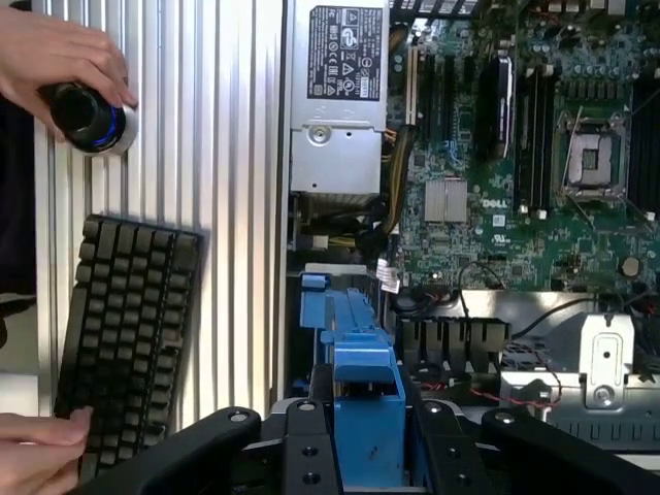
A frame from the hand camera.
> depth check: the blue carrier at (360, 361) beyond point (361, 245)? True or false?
false
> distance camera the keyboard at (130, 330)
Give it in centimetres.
42.4 centimetres
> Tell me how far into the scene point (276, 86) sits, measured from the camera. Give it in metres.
0.451 metres
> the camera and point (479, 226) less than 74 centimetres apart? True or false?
true
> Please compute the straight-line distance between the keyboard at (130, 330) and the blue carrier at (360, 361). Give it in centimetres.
37.6 centimetres
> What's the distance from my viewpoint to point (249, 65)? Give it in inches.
17.7 inches
